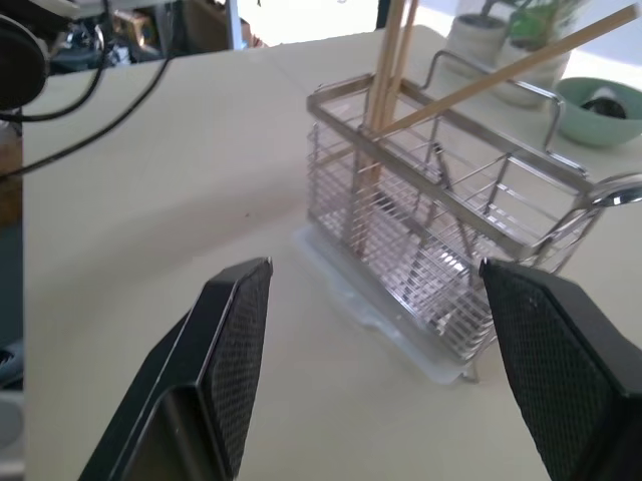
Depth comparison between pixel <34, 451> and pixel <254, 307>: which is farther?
Pixel <34, 451>
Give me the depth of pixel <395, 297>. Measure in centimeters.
33.8 cm
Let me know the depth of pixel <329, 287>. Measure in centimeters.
34.9 cm
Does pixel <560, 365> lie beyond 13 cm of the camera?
No
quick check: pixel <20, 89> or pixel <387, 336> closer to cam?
Pixel <20, 89>
